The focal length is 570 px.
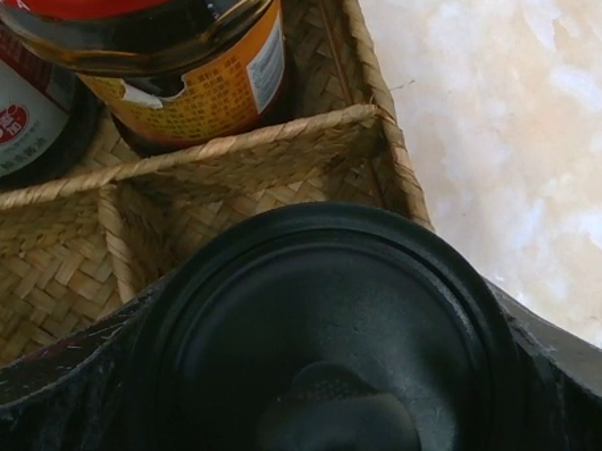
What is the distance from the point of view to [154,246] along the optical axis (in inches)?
7.41

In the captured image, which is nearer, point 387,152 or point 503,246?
point 387,152

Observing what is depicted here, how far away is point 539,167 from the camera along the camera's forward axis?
220 mm

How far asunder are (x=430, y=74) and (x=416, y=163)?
0.038 m

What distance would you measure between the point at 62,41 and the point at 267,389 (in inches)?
2.81

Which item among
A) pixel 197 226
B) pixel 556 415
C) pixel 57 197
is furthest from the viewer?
pixel 197 226

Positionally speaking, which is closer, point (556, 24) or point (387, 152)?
point (387, 152)

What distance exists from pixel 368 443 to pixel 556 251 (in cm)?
17.4

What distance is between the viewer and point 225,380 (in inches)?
3.73

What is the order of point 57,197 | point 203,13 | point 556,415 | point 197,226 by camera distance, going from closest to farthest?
point 556,415 < point 203,13 < point 57,197 < point 197,226

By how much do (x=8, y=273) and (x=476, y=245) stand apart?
173mm

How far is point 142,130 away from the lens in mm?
165

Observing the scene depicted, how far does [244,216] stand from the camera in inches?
8.50

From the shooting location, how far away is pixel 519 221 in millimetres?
217

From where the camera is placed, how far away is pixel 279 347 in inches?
3.76

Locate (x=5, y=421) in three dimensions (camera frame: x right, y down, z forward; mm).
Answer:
(-30, 20, 62)

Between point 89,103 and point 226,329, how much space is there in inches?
5.49

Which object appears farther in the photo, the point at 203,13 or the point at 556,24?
the point at 556,24

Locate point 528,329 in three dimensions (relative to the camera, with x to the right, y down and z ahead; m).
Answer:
(0.040, 0.018, 0.099)

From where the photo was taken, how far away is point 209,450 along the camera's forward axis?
0.306ft

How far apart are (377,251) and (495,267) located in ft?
0.430

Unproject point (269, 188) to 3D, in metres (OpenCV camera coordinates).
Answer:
(-0.011, -0.014, 0.218)

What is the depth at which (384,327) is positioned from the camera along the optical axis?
96 millimetres
